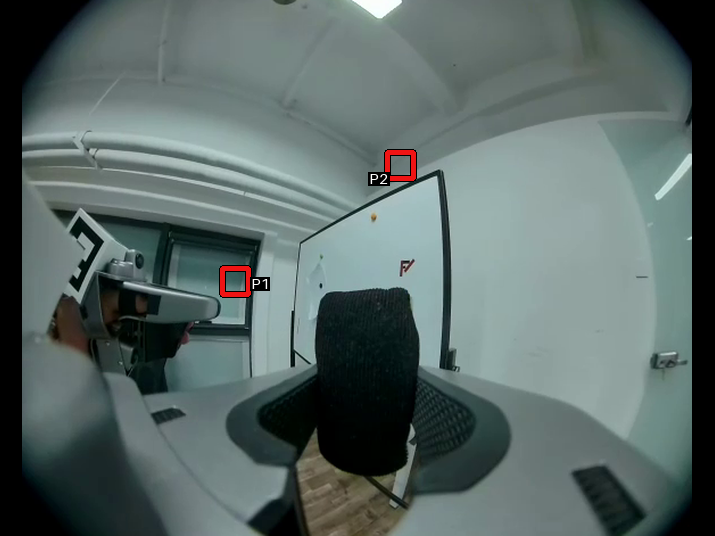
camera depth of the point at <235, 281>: 1.51m.
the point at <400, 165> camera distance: 1.86m.
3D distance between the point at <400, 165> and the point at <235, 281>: 2.21m.
